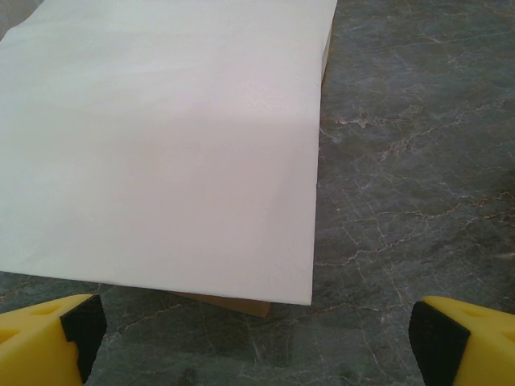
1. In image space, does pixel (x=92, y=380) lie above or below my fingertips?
Below
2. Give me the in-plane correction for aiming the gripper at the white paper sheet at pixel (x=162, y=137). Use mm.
Left: 43 mm and up: 34 mm
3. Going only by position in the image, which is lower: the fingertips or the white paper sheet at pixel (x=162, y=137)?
The fingertips
